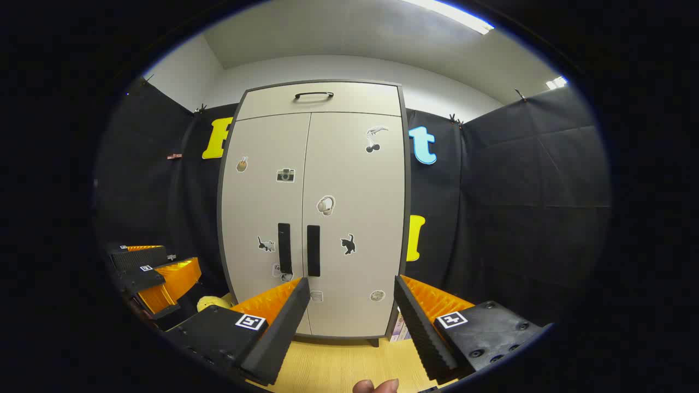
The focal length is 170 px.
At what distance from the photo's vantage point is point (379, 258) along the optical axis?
413 millimetres

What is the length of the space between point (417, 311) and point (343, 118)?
484mm

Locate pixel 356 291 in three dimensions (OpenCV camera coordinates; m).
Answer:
(0.018, 0.265, 0.415)

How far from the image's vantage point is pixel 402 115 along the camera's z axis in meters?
0.393

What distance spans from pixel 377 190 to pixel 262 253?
0.364 m

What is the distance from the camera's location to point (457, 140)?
74.6cm

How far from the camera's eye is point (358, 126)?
15.51 inches

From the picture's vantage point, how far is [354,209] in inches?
15.92

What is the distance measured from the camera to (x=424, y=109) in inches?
32.39

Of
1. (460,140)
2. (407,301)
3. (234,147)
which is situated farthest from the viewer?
(460,140)

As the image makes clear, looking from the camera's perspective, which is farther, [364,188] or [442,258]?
[442,258]

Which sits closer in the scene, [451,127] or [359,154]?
[359,154]

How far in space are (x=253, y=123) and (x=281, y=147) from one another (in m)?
0.172

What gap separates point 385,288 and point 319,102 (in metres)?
0.653

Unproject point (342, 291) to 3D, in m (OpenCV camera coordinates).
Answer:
(-0.021, 0.263, 0.413)

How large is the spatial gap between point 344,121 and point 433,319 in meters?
0.483

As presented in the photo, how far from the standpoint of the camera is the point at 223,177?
0.378 meters

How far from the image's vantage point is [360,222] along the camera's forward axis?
40.6 centimetres

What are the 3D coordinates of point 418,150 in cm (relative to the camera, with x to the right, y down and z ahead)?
(38.0, -37.2, 80.1)

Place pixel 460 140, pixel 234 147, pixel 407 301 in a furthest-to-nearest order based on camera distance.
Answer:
pixel 460 140
pixel 234 147
pixel 407 301

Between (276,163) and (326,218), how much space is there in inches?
8.34

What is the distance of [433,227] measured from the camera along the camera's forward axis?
2.681 ft
